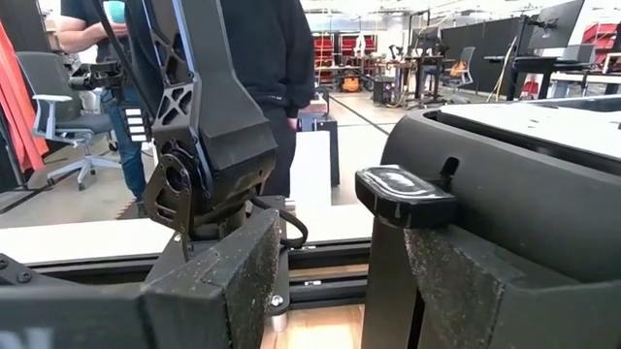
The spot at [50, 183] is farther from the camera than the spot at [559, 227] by 259.9cm.
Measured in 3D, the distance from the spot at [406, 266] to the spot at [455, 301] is 5.5cm.
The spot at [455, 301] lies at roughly 7.6cm from the camera.
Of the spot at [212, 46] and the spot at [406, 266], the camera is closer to the spot at [406, 266].
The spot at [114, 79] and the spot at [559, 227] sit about 175.9cm from each other.
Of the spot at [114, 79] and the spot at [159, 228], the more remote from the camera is the spot at [114, 79].
